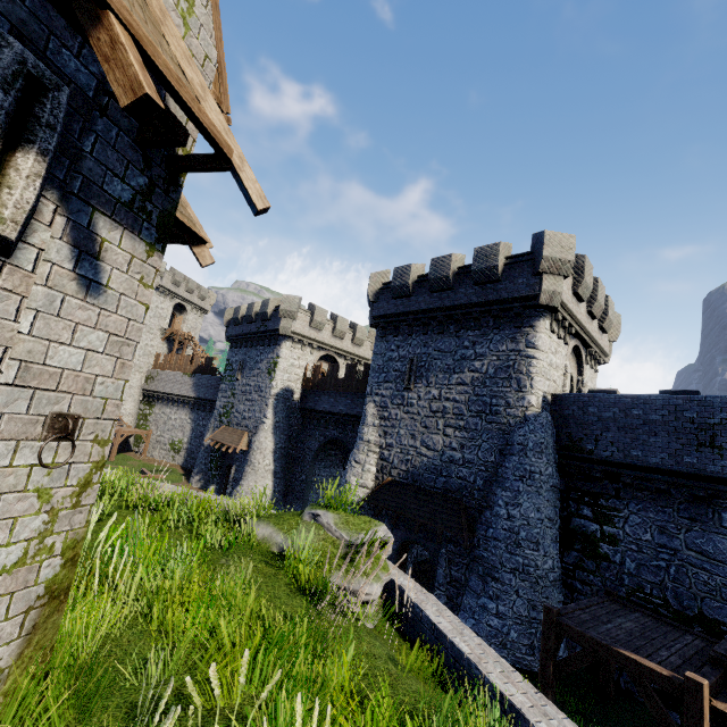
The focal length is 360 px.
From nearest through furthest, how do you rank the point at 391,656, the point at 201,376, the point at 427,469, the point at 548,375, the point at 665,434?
1. the point at 391,656
2. the point at 665,434
3. the point at 548,375
4. the point at 427,469
5. the point at 201,376

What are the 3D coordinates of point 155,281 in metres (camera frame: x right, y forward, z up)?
(-2.06, 3.59, 0.81)

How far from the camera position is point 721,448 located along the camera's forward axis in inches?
450

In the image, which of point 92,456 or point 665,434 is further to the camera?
point 665,434

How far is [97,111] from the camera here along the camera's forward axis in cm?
290

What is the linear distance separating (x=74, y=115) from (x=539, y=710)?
713 centimetres

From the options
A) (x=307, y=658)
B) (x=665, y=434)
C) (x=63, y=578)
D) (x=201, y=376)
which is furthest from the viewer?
(x=201, y=376)

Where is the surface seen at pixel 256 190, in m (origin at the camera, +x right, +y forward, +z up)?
(-1.00, 3.38, 1.61)

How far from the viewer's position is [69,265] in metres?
2.81

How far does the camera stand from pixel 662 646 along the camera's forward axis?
30.0 ft

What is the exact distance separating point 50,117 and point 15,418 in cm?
211

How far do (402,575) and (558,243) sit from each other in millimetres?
14353

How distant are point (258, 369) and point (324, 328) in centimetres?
666

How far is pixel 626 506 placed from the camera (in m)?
13.4

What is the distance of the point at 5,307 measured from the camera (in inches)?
98.0

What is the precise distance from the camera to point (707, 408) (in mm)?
11922

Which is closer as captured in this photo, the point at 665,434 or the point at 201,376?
the point at 665,434

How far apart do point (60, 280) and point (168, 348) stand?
51.2m

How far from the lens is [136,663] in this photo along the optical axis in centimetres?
337

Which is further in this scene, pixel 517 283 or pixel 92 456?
pixel 517 283

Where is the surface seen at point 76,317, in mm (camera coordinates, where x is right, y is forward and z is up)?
(-2293, 2906, 368)

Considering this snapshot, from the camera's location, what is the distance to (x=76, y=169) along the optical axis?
2.81 metres

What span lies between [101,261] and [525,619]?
630 inches
